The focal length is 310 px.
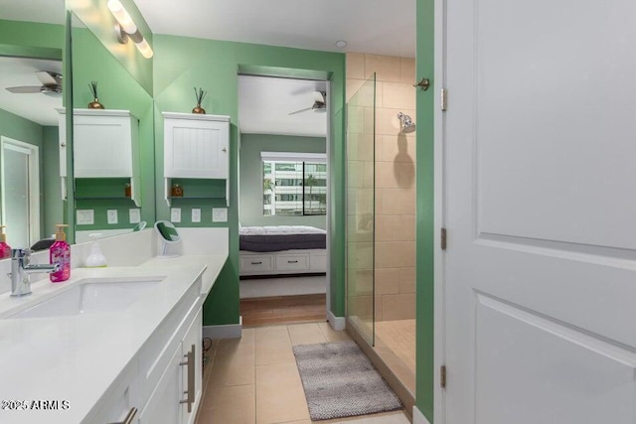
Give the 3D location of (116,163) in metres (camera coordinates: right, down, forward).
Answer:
(-1.29, -0.31, 1.98)

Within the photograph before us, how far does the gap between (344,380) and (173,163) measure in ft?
7.04

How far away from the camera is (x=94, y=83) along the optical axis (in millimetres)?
1712

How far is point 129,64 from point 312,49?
1534mm

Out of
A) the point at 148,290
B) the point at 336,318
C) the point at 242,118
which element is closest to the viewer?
the point at 148,290

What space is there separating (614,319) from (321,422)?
1503 mm

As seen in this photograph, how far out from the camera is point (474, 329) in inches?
46.1

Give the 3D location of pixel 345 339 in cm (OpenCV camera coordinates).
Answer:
(24, 114, 276)

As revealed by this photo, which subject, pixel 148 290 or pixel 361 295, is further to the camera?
pixel 361 295

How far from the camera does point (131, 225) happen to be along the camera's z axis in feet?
7.14

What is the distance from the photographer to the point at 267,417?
1734 mm

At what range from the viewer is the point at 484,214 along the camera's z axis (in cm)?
112

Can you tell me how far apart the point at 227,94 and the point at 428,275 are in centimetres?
230

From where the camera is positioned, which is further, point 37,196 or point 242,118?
point 242,118

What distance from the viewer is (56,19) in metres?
1.37

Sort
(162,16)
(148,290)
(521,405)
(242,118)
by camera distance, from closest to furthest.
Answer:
(521,405) → (148,290) → (162,16) → (242,118)

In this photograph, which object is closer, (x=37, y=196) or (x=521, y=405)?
(x=521, y=405)

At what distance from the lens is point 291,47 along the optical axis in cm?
284

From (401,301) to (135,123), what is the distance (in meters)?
2.74

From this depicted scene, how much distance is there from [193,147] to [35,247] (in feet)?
5.22

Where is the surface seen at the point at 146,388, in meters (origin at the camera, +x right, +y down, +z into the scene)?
(-0.44, 0.46, 0.80)

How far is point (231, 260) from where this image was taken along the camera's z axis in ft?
9.29

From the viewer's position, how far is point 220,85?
2748mm
